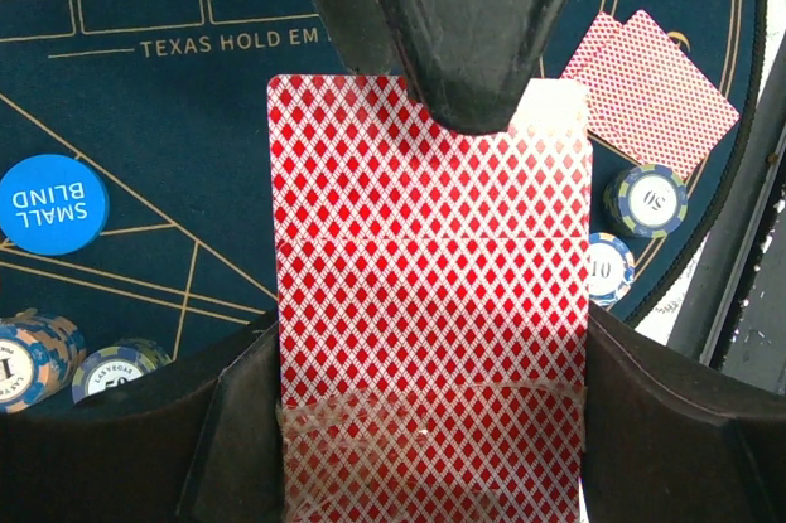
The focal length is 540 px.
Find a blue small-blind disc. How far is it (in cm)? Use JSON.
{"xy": [52, 202], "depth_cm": 26.5}
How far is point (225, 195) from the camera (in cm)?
28.2
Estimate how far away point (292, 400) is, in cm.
10.6
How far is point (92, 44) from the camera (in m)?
0.273
